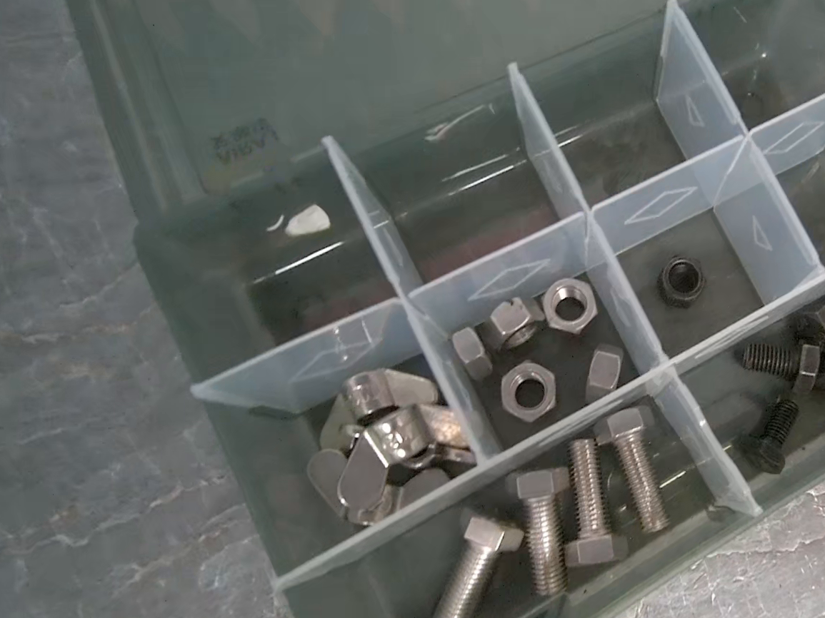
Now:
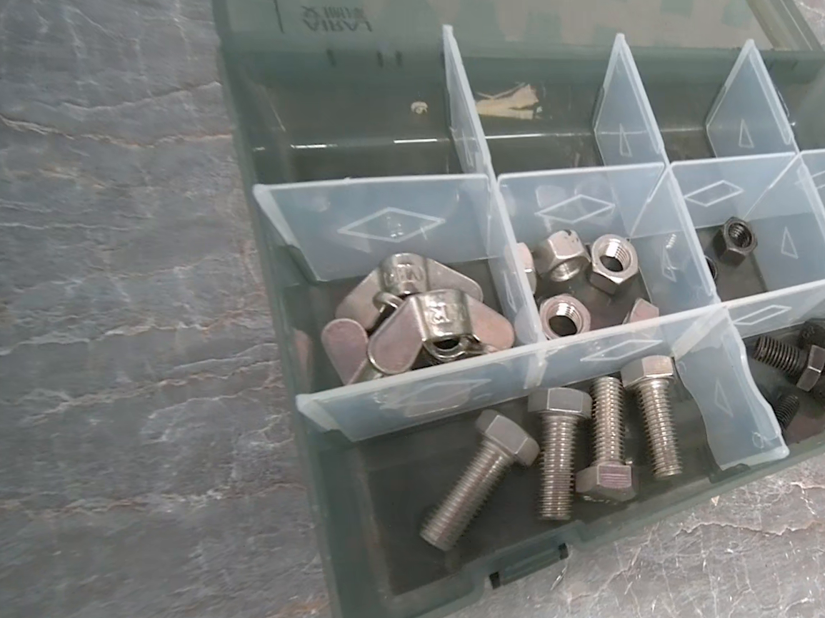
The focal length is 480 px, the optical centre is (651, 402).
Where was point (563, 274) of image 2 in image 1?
[520, 338]
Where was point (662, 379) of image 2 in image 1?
[635, 432]
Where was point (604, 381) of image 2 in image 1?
[578, 445]
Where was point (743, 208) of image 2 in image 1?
[709, 196]
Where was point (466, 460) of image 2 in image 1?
[463, 549]
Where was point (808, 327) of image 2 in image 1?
[799, 318]
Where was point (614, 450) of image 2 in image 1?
[597, 513]
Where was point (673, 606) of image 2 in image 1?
out of view
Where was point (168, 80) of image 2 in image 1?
[131, 251]
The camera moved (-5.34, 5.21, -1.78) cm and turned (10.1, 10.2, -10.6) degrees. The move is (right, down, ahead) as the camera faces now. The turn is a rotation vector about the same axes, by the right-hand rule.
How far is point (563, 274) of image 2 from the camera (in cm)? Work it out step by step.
Same point in image 1: (520, 338)
Lens distortion: small
Without the rotation = (520, 338) rotated by (-10.1, -10.2, 10.6) degrees = (432, 389)
Shift in x = 432 − 563 = -131 px
Pixels from centre = 432 − 651 = -219 px
Depth = (focal length × move right − pixels from centre × move ahead) ÷ shift = (480 × (-5.34) − (-219) × (-1.78)) ÷ (-131) = (-2563.2 − 389.82) ÷ (-131) = -2953.02 ÷ (-131) = 22.5 cm
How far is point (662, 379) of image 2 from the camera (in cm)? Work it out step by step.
Same point in image 1: (635, 432)
Lens distortion: small
Without the rotation = (635, 432) rotated by (-10.1, -10.2, 10.6) degrees = (533, 508)
Shift in x = 533 − 662 = -129 px
Pixels from centre = 533 − 651 = -118 px
Depth = (focal length × move right − pixels from centre × move ahead) ÷ shift = (480 × (-5.34) − (-118) × (-1.78)) ÷ (-129) = (-2563.2 − 210.04) ÷ (-129) = -2773.24 ÷ (-129) = 21.5 cm
